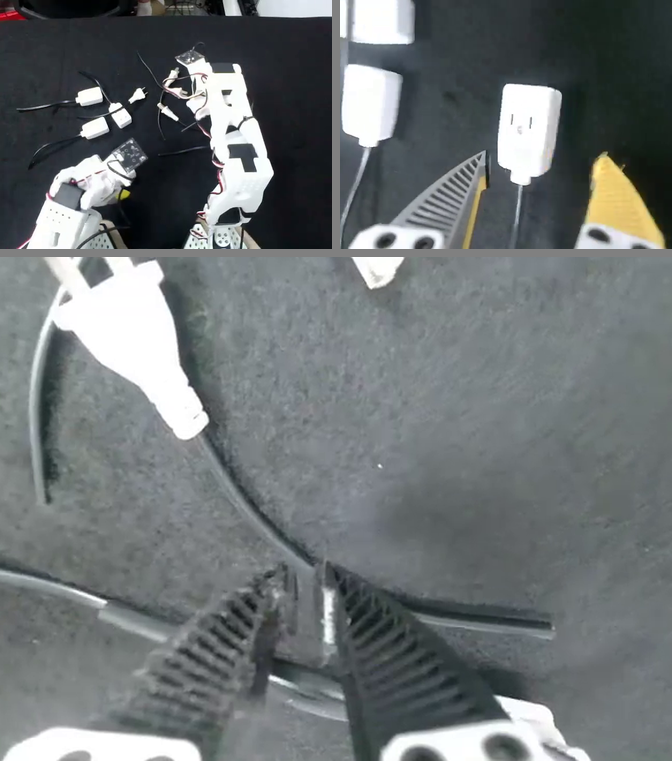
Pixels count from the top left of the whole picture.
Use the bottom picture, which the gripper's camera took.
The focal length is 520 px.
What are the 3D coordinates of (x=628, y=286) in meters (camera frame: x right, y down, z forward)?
(0.068, -0.052, 0.123)

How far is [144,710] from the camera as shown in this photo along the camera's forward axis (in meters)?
0.08

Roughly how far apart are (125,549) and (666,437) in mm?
155

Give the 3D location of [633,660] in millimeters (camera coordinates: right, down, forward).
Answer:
(97, 50, 172)

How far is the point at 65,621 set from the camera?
0.562 ft

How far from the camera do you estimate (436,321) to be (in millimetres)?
127

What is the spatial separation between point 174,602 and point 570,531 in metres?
0.12

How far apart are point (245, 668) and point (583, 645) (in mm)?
122

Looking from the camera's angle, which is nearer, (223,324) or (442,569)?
(223,324)

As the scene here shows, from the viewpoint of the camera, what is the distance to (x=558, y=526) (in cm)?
15.1

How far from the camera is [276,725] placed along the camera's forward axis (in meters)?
0.19

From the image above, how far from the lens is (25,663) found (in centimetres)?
18.0

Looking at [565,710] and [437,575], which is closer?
[437,575]

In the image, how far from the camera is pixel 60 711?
190 mm

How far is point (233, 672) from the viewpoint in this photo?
93mm

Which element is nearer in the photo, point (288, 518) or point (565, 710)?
point (288, 518)

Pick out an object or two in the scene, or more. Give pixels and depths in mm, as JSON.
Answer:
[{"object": "thin black lead", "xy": [238, 500], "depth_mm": 149}, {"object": "white two-prong plug", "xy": [130, 333], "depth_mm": 118}]

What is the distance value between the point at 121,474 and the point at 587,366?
126 mm
